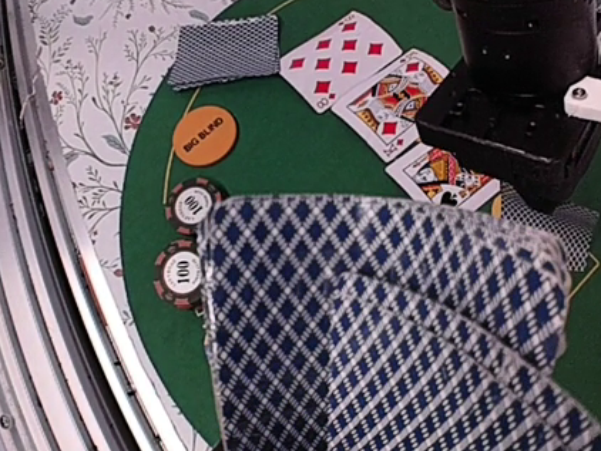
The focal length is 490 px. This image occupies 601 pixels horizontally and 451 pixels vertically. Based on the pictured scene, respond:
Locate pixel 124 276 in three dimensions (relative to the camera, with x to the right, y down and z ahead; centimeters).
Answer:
(-12.1, 3.6, 32.0)

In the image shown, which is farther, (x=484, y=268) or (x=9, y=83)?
(x=9, y=83)

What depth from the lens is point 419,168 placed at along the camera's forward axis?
0.32m

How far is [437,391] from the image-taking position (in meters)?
0.06

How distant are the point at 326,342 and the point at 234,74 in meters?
0.31

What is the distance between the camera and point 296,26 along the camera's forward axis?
370mm

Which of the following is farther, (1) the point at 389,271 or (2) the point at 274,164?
(2) the point at 274,164

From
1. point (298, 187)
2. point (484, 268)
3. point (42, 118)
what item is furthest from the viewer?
point (42, 118)

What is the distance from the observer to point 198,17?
1.283 feet

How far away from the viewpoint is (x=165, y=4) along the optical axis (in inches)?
15.85

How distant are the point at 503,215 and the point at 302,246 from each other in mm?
260

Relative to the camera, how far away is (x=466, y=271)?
6.0 centimetres

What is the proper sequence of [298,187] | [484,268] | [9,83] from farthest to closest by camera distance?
[9,83], [298,187], [484,268]

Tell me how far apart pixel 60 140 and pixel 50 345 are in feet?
0.54

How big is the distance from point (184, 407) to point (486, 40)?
0.26 metres

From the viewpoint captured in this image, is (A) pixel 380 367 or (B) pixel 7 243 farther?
(B) pixel 7 243

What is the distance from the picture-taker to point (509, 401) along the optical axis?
0.05 m

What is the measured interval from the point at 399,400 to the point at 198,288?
0.748 feet

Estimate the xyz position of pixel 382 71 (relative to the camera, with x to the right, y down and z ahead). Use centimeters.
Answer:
(6.0, -11.5, 34.5)

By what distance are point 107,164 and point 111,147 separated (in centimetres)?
1.5

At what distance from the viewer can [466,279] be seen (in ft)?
0.20

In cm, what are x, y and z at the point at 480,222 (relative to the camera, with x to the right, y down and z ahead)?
(2.4, 0.0, 6.1)

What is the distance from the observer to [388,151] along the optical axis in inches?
12.75
